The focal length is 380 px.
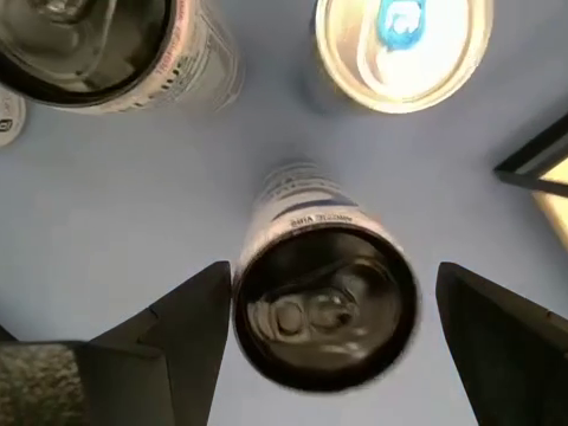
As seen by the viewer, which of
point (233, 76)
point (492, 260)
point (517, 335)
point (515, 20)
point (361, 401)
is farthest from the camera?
point (361, 401)

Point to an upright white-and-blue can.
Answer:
[328,310]

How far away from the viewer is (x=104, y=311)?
273mm

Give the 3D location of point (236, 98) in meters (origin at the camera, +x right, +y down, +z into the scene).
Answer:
(-0.029, -0.070, 0.237)

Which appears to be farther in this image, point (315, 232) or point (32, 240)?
point (32, 240)

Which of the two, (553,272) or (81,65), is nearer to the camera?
(81,65)

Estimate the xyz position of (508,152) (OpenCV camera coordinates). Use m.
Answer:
(0.148, -0.040, 0.244)

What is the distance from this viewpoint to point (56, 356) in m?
0.04

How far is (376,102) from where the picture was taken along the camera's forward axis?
11.5cm

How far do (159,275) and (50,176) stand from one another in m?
0.09

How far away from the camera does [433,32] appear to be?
10.8cm

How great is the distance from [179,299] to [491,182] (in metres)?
0.24

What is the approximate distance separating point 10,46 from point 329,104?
0.573 ft

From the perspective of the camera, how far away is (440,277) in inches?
4.03

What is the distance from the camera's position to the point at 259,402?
28.8cm

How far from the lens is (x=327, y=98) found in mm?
239

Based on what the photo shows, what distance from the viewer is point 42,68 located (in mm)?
98
